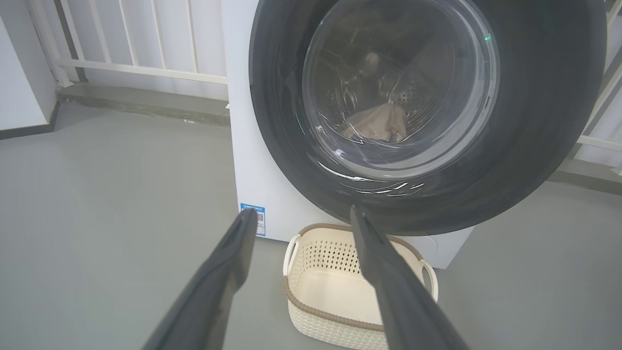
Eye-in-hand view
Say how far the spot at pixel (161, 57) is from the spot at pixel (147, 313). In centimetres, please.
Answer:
Looks like 108 cm.
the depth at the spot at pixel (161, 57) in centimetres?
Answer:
It's roughly 107 cm from the lens.
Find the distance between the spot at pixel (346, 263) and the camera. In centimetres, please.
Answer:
Looks like 61 cm.
